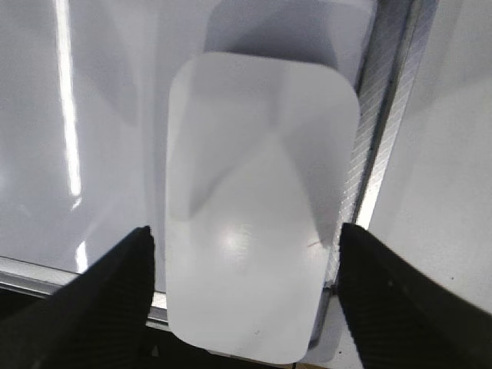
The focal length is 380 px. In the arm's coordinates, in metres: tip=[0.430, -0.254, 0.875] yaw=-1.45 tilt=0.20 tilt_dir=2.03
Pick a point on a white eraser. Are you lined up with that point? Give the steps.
White eraser: at (261, 192)
Spot straight below the gripper: (250, 223)
Gap right in the image ≈ 0.003 m
Gap up in the image ≈ 0.012 m
Image right, in the arm's axes = (cos(yaw), sin(yaw)) = (cos(-1.45), sin(-1.45)) = (0.121, -0.993)
Image up, in the arm's axes = (-sin(yaw), cos(yaw)) = (0.993, 0.121)
Move = gap right × image right + gap up × image up = 0.003 × (0.121, -0.993) + 0.012 × (0.993, 0.121) = (0.012, -0.002) m
Target = tip + move = (0.430, -0.254) + (0.012, -0.002) = (0.442, -0.256) m
Distance to move = √(0.012² + (-0.002)²) = 0.012 m
Lined up (within 0.02 m)? 0.012 < 0.02, so yes
